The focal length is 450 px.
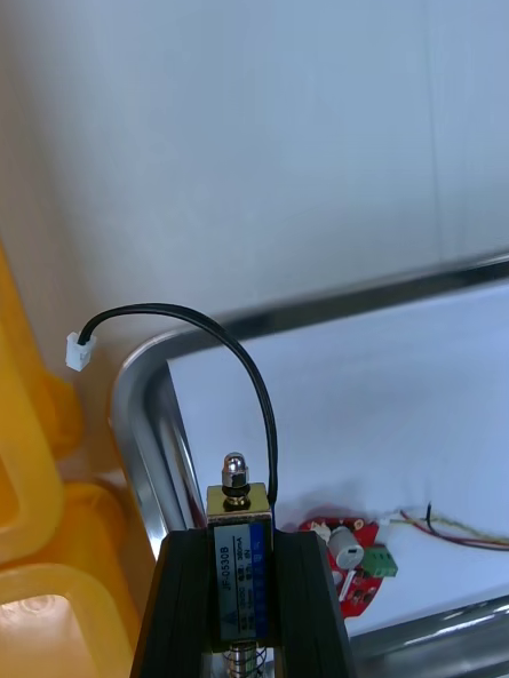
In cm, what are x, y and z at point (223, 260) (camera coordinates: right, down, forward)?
(-1.5, -3.8, 21.4)

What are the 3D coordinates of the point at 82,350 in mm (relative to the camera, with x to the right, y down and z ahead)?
(-83, 6, 216)

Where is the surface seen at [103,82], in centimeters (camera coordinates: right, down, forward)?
(-6.4, -10.9, 18.6)

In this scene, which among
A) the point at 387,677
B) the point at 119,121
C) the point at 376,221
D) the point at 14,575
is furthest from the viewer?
the point at 387,677

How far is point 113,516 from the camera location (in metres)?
0.229

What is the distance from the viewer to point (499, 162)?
223mm

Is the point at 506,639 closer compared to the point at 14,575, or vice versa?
the point at 14,575

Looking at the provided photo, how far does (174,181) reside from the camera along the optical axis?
0.201 metres

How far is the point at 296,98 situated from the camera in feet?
0.654

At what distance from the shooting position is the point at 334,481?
0.255m

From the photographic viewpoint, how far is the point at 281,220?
21.4cm

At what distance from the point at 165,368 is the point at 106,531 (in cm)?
8.2

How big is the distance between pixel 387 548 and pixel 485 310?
0.149 m

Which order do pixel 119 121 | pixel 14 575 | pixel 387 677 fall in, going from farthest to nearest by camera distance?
1. pixel 387 677
2. pixel 119 121
3. pixel 14 575

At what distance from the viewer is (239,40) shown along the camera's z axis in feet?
0.622

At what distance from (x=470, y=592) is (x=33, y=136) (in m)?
0.362

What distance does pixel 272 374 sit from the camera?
0.232m

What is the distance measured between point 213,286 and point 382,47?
0.433 ft

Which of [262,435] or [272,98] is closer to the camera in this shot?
[272,98]

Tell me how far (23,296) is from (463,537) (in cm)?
28.7

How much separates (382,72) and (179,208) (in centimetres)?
11.1

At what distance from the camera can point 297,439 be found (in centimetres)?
24.4

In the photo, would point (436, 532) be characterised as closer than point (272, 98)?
No
